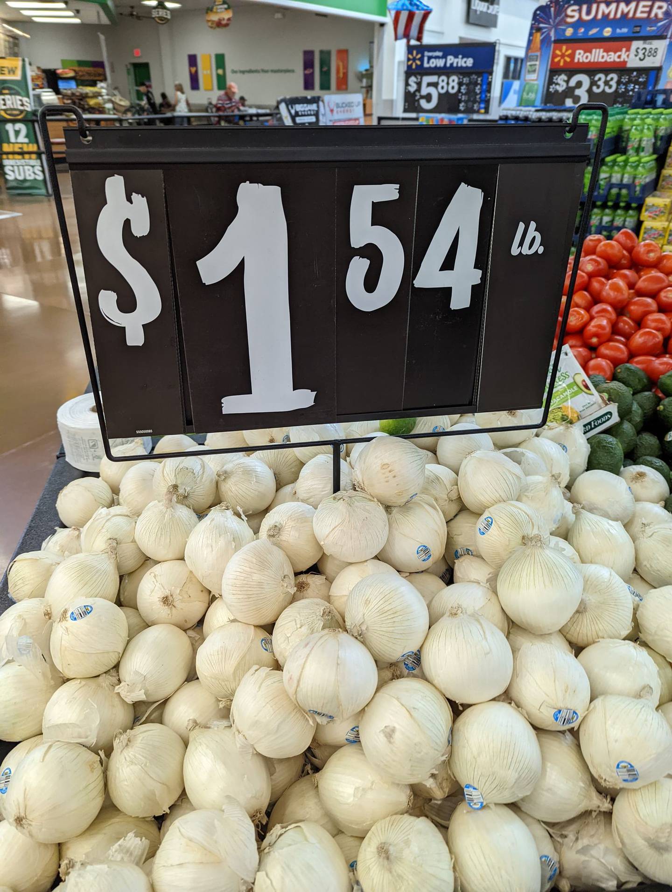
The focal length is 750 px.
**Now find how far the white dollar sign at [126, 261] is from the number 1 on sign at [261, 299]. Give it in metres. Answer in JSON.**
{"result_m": 0.120}

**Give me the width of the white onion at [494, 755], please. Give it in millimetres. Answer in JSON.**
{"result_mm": 86}

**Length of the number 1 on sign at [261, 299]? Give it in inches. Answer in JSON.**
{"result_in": 8.1}

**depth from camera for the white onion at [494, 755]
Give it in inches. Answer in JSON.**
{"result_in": 24.9}

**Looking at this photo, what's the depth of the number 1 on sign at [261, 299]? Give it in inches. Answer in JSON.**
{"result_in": 26.4}

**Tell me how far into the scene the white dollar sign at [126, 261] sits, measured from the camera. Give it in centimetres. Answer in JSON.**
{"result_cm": 64.4}

